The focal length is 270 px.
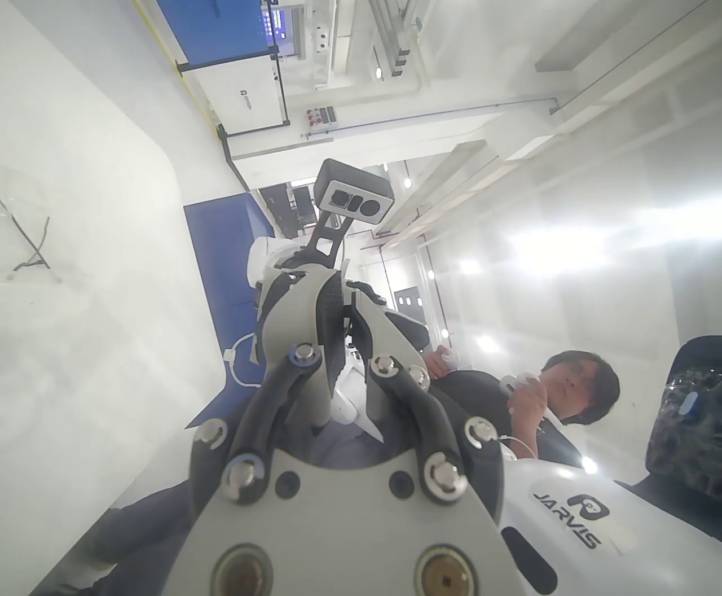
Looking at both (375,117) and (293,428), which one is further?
(375,117)

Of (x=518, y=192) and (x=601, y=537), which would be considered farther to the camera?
(x=518, y=192)

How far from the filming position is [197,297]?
630 mm

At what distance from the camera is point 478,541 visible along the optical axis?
5.1 cm

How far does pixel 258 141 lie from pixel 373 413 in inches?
195.22

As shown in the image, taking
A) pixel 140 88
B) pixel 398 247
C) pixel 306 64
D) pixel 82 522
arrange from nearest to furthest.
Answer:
pixel 82 522 → pixel 140 88 → pixel 306 64 → pixel 398 247

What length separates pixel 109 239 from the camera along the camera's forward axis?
379mm

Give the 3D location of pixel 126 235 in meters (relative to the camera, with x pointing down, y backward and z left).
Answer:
(-0.101, -0.422, 0.364)

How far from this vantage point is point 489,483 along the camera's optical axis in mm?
64

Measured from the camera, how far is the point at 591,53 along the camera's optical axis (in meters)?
3.381

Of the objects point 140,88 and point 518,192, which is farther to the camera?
point 518,192

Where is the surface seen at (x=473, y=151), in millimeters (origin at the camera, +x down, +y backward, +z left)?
(-2895, -5242, -2428)

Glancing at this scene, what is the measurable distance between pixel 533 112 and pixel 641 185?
6.207 ft

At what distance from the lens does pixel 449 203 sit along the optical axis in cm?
583.7

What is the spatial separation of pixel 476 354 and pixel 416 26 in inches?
239.98

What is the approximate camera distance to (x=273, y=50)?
2.981 m

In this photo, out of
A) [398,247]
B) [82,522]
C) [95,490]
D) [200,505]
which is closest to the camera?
[200,505]

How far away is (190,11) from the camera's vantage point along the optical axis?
7.541 feet

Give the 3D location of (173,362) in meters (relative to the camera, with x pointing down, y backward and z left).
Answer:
(0.114, -0.470, 0.315)

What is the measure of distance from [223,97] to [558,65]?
482.0cm

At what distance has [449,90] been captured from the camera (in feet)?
13.360

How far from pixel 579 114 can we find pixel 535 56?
1.142 meters

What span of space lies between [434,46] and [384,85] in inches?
39.39
